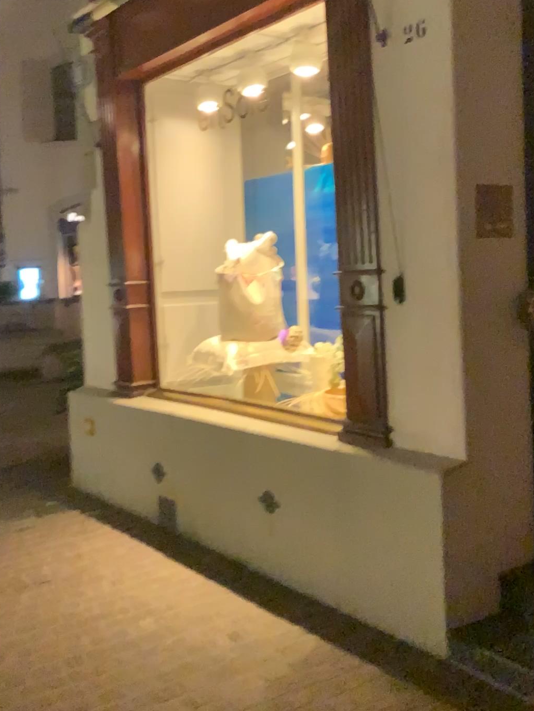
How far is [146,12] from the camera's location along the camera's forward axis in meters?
4.86

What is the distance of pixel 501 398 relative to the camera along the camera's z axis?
3.25 meters

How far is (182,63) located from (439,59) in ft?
7.21

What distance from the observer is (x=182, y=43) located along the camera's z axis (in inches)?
185

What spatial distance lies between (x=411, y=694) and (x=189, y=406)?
7.72ft

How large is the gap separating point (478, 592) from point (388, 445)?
67 centimetres

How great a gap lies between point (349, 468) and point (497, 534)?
2.14 ft

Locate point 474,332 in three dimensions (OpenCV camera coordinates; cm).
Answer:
(78, -9, 314)

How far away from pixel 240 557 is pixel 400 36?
263 cm

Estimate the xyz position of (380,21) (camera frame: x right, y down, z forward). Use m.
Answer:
(0.46, -1.36, 3.29)

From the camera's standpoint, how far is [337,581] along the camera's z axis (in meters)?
3.65

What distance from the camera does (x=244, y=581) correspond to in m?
4.00

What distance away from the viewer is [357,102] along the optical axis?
11.5 feet

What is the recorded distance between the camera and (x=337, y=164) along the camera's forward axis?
355 cm

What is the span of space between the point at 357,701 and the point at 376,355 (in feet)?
4.63

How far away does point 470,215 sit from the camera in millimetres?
3089

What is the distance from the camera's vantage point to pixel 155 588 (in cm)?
396

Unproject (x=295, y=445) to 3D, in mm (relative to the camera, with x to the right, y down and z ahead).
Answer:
(129, 408, 3848)
